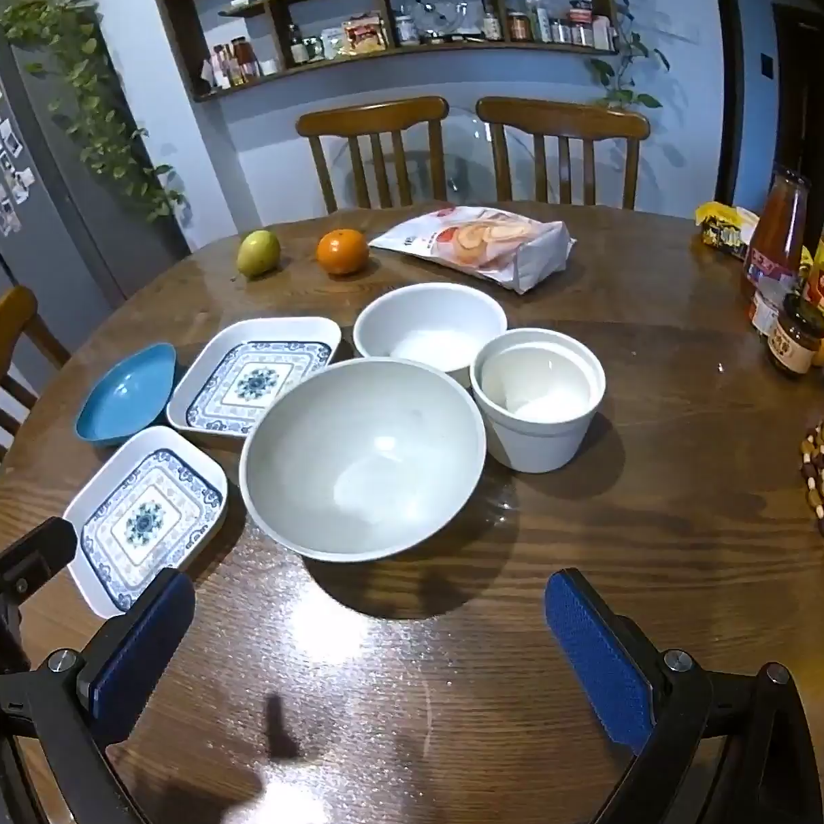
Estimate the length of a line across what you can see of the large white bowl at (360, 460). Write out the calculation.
True size ≈ 12.8 cm
Edges: (310, 377), (416, 543)
Size in the image = √((416 − 310)² + (543 − 377)²) = 197 px
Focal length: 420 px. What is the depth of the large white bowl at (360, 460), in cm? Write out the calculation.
Depth = focal length × true size / size in the image = 420 × 12.8 / 197 = 27.3 cm
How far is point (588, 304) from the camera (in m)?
0.365
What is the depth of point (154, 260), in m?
1.253
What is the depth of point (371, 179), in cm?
111.6
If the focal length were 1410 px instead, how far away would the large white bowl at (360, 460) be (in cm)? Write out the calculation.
Depth = focal length × true size / size in the image = 1410 × 12.8 / 197 = 91.6 cm
